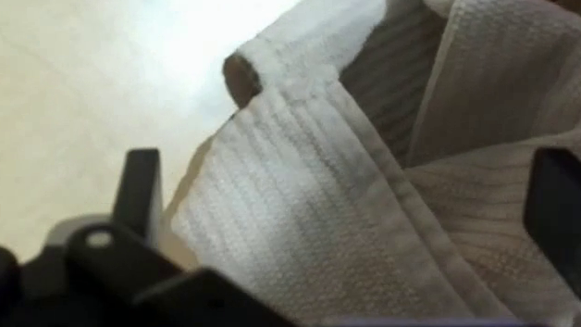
**Question:** Pixel (328, 13) — depth?
A) 5.2 inches B) 10.8 inches
**Answer:** B

**Question:** Tell me how far it is between pixel (38, 265) and pixel (31, 245).
A) 2.8 inches B) 1.6 inches C) 5.1 inches
**Answer:** C

**Question:** How much distance separates the camera from pixel (200, 89)?
A) 5.4 inches B) 19.8 inches C) 10.3 inches
**Answer:** C

**Question:** Pixel (132, 34) or pixel (218, 290): which one is farther away from the camera?
A) pixel (218, 290) B) pixel (132, 34)
**Answer:** B

**Question:** Estimate the distance between the camera and pixel (134, 58).
A) 10.0 inches B) 3.8 inches C) 6.1 inches
**Answer:** A

**Question:** How far is pixel (31, 245) from where the picture was taken?
A) 18.5 inches B) 9.3 inches
**Answer:** B

